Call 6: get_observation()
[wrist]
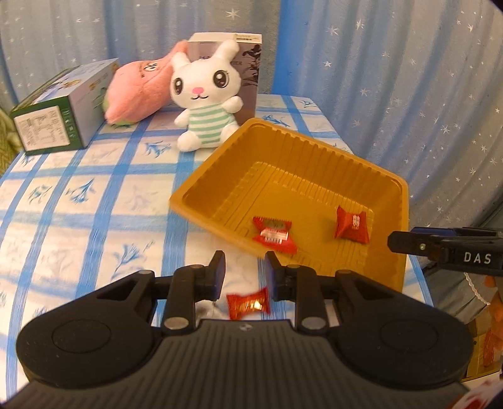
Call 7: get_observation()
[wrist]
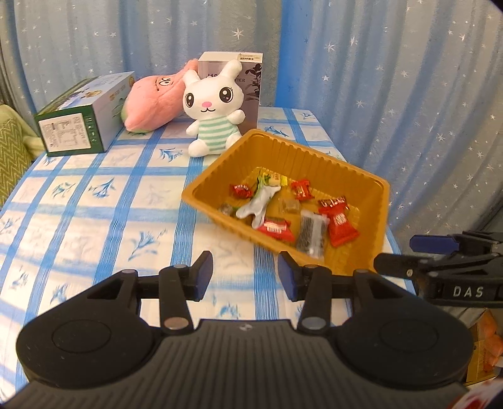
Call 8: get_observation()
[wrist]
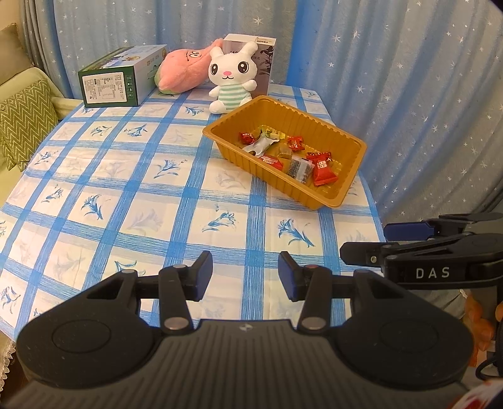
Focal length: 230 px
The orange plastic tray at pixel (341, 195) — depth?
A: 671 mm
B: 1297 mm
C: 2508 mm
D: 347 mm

D: 347 mm

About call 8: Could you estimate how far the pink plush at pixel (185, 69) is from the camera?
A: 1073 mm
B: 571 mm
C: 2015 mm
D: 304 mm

B: 571 mm

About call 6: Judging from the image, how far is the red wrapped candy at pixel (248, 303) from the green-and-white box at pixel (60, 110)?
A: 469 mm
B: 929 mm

A: 469 mm

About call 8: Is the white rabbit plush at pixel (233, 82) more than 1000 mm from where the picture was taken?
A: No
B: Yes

A: No

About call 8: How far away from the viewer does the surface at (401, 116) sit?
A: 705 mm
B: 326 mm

A: 705 mm

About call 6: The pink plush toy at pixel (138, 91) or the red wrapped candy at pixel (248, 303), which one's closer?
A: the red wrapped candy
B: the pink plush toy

A: the red wrapped candy

